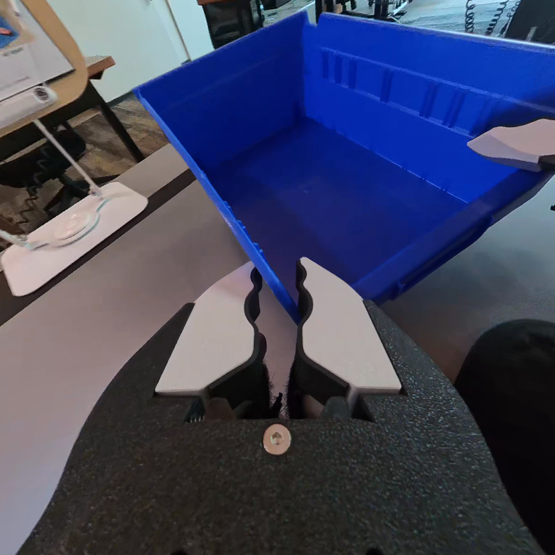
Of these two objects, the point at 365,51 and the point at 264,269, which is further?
the point at 365,51

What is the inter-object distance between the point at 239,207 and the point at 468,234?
8.30 inches

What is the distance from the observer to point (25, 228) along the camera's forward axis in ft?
6.384

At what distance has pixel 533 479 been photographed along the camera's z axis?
0.398 ft

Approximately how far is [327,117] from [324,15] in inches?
3.53

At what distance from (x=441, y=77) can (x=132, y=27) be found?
500.5 cm

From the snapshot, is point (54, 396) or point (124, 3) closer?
point (54, 396)

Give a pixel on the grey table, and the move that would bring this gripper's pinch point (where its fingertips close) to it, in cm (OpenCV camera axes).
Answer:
[105, 315], offset (-20.3, 5.3, 13.0)

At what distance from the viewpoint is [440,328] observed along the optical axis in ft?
0.621

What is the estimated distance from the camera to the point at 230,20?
7.542 feet

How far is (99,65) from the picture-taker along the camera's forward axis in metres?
1.121

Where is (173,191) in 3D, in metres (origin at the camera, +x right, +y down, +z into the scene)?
(-0.178, -0.148, 0.400)

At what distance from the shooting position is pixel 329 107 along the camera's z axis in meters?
0.289

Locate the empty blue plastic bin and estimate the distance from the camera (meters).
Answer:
(345, 192), 0.248 meters

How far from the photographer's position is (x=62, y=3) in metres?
2.733

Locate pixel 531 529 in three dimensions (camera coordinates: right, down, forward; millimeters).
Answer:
(123, 122, 113)

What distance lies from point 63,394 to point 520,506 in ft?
1.148

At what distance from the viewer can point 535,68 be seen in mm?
140

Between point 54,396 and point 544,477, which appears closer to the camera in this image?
point 544,477
